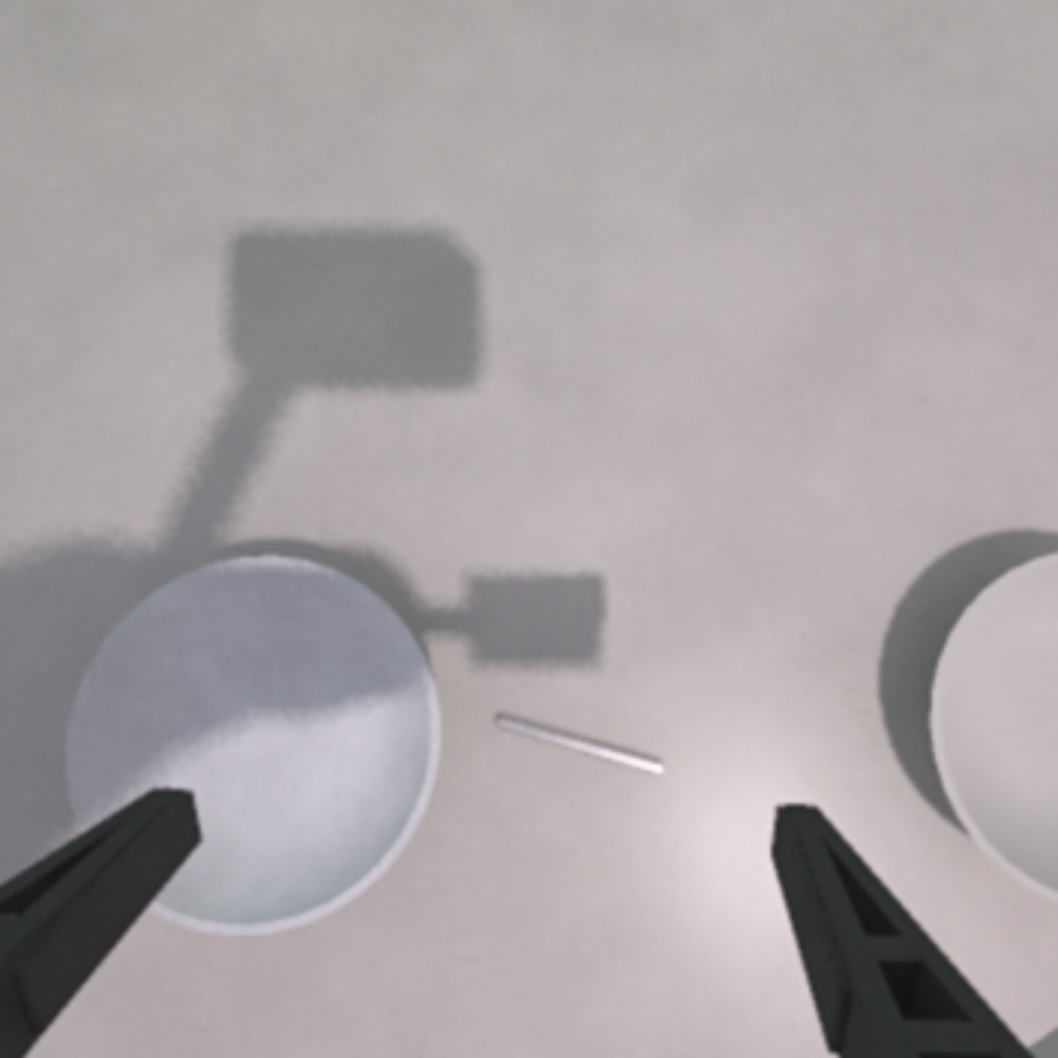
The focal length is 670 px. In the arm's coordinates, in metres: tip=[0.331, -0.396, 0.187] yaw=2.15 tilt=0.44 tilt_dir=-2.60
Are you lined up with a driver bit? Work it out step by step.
Driver bit: at (579, 744)
Where the gripper would land: (543, 724)
Offset right in the image ≈ 0.013 m
Offset up in the image ≈ -0.006 m
Image right, in the arm's axes = (cos(yaw), sin(yaw)) = (cos(2.15), sin(2.15)) = (-0.547, 0.837)
Image up, in the arm's axes = (-sin(yaw), cos(yaw)) = (-0.837, -0.547)
Move = offset right * image right + offset up * image up = 0.013 * (-0.547, 0.837) + (-0.006) * (-0.837, -0.547) = (-0.002, 0.014) m
Goal = tip + move = (0.331, -0.396) + (-0.002, 0.014) = (0.329, -0.382) m
Distance to move = sqrt((-0.002)^2 + 0.014^2) = 0.014 m
Lined up (within 0.02 m)? 0.014 < 0.02, so yes
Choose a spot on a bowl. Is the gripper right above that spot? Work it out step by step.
Bowl: at (262, 738)
Where the gripper would land: (543, 724)
Offset right in the image ≈ -0.093 m
Offset up in the image ≈ -0.006 m
Image right, in the arm's axes = (cos(yaw), sin(yaw)) = (cos(2.15), sin(2.15)) = (-0.547, 0.837)
Image up, in the arm's axes = (-sin(yaw), cos(yaw)) = (-0.837, -0.547)
Move = offset right * image right + offset up * image up = -0.093 * (-0.547, 0.837) + (-0.006) * (-0.837, -0.547) = (0.056, -0.075) m
Goal = tip + move = (0.331, -0.396) + (0.056, -0.075) = (0.387, -0.471) m
Distance to move = sqrt(0.056^2 + (-0.075)^2) = 0.094 m
Lined up (within 0.02 m)? 0.094 >= 0.02, so no
